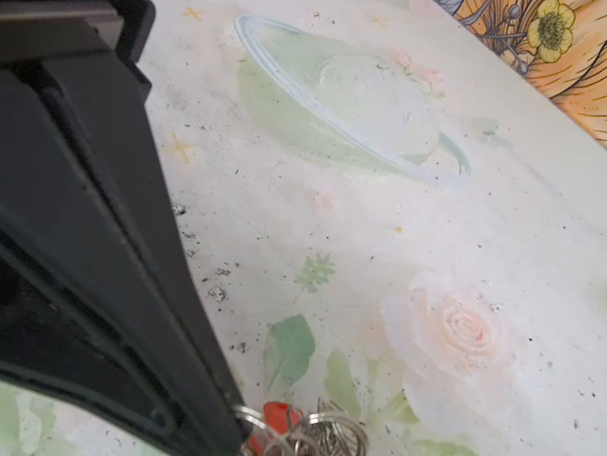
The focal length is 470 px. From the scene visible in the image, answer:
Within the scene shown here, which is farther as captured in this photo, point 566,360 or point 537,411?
point 566,360

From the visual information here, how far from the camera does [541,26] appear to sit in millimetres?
583

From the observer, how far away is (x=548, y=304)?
35.3 centimetres

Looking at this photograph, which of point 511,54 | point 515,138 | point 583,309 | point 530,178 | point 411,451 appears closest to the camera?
point 411,451

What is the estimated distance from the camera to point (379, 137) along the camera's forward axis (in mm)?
432

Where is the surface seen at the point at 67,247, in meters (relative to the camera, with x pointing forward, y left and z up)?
(0.080, 0.040, -0.004)

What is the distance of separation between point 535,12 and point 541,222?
304 mm

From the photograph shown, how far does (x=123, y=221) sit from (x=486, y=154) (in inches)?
16.81

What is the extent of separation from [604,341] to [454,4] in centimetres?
49.4

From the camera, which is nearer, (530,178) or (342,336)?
(342,336)

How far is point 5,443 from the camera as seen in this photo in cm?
21.7

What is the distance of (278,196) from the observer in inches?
14.03

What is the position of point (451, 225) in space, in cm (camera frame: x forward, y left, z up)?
(38.3, -12.2, 0.0)

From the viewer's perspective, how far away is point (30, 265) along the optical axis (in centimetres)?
8.1

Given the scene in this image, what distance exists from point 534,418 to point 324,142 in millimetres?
254

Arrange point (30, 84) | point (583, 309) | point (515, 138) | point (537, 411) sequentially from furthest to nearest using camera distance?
1. point (515, 138)
2. point (583, 309)
3. point (537, 411)
4. point (30, 84)

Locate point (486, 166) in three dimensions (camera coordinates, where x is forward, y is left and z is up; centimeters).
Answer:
(44.3, -17.3, 5.1)

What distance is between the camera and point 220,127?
1.276 feet

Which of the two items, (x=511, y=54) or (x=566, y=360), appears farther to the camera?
(x=511, y=54)

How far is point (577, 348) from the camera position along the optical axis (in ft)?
1.090

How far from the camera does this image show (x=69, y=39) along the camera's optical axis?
0.097 meters

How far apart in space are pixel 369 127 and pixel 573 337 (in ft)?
0.774

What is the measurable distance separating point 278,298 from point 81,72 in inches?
8.64
